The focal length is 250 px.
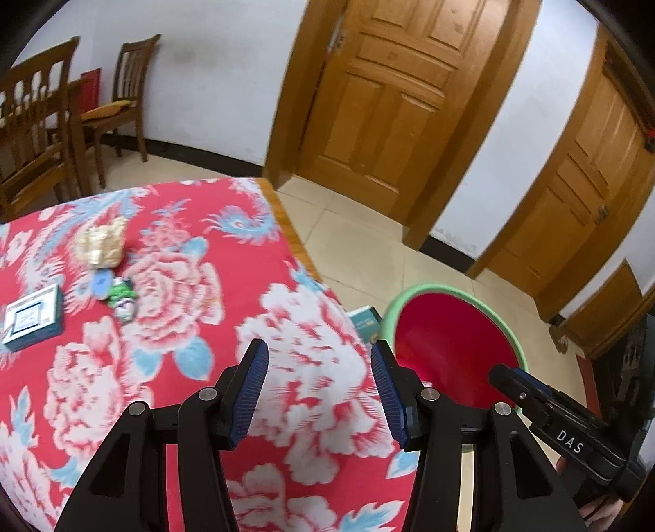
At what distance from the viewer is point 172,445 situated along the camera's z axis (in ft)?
0.423

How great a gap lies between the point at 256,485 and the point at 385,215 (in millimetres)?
1576

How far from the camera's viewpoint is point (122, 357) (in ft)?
0.506

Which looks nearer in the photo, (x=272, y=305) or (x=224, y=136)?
(x=272, y=305)

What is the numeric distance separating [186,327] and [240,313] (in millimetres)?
51

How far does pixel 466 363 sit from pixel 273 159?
4.222ft

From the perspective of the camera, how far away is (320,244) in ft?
3.879

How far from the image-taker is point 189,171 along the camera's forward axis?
1.317 meters

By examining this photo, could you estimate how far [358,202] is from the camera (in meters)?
1.541

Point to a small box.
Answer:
[35,317]

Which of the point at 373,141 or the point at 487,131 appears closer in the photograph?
the point at 487,131

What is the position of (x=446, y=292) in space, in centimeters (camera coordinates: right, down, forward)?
(19.3, 2.0, 35.9)

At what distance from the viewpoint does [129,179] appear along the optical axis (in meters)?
1.148

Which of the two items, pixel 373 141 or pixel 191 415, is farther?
pixel 373 141

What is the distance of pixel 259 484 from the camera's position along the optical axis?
130mm

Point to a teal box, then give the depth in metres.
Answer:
(366, 323), 0.584 metres

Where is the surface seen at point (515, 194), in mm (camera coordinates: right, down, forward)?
(999, -439, 966)

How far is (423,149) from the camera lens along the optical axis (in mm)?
1182

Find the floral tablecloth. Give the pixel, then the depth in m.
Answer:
(184, 294), 0.212 m

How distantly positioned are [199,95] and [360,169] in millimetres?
1083

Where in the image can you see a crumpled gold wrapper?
(102, 245)
